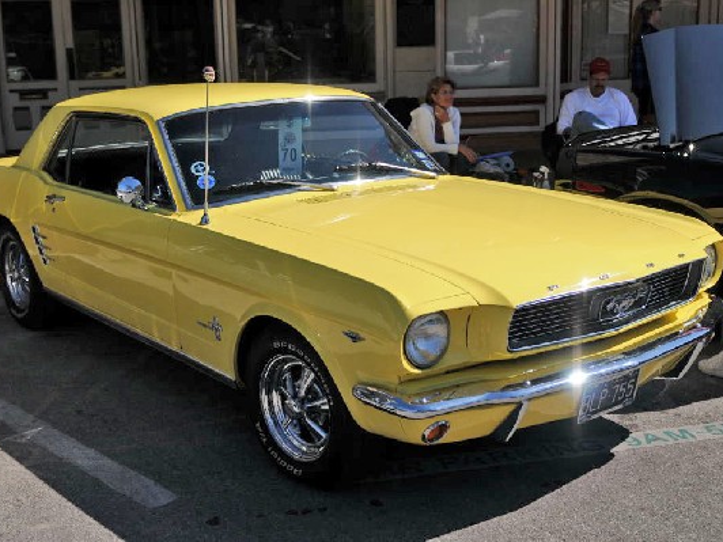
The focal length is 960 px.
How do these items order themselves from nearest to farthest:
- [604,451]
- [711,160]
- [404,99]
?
[604,451], [711,160], [404,99]

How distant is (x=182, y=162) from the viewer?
458 centimetres

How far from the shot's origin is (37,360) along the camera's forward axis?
572cm

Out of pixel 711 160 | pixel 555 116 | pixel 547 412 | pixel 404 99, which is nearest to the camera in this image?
pixel 547 412

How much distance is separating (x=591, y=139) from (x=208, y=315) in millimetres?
3539

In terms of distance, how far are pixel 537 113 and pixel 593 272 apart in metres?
9.52

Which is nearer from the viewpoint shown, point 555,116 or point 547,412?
point 547,412

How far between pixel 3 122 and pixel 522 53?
6.97 metres

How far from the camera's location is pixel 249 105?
492cm

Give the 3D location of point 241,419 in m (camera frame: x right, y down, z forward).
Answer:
(-0.60, 0.74, 4.76)

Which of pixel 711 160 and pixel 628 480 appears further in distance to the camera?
pixel 711 160

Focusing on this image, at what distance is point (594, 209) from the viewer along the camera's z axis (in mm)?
4516

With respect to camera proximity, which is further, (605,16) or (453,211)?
(605,16)

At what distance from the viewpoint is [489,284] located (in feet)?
11.3

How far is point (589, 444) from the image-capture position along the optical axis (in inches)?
173

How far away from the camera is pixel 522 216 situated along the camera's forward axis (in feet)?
14.2

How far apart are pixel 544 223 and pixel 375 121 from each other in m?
1.48

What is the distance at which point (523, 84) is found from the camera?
13001mm

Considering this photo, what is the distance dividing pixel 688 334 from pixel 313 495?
1726mm

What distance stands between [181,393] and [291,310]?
1.66 metres

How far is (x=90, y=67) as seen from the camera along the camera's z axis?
12.5 meters

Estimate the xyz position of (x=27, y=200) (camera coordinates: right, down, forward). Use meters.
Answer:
(-2.03, -0.43, 5.79)

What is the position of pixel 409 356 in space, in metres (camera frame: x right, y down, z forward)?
(0.17, 0.30, 3.35)
